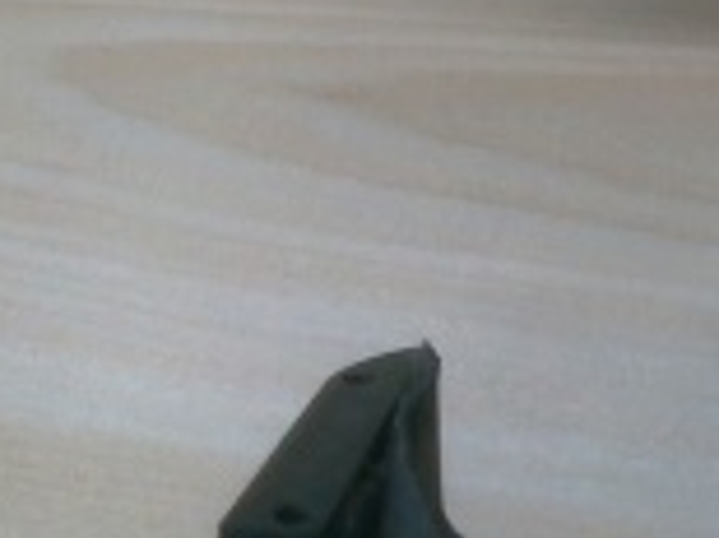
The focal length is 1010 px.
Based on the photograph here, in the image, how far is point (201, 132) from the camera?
0.18m

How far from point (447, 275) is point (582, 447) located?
1.35 inches

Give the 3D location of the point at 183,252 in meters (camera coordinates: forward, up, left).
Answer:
(0.172, 0.002, 0.027)

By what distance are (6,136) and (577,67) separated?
9.9 cm

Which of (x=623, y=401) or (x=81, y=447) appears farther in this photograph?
(x=81, y=447)

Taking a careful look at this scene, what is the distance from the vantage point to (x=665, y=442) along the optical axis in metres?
0.13

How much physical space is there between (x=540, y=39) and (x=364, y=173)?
1.42 inches

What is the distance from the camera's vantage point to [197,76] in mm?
186

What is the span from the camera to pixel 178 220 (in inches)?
6.87

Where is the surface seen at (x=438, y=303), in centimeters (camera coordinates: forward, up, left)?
(15.2, -0.5, -1.2)

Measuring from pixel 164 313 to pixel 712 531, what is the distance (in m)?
0.09

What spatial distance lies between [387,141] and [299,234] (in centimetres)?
2.0

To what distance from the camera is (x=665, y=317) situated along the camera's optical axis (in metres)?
0.14

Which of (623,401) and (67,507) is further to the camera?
(67,507)

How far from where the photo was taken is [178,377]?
0.16m

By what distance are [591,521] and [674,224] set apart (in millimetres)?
46

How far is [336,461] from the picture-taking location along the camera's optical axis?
0.08 meters

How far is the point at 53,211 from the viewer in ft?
0.60

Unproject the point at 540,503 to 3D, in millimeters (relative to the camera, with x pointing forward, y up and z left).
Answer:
(134, -32, -24)

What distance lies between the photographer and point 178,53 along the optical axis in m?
0.19
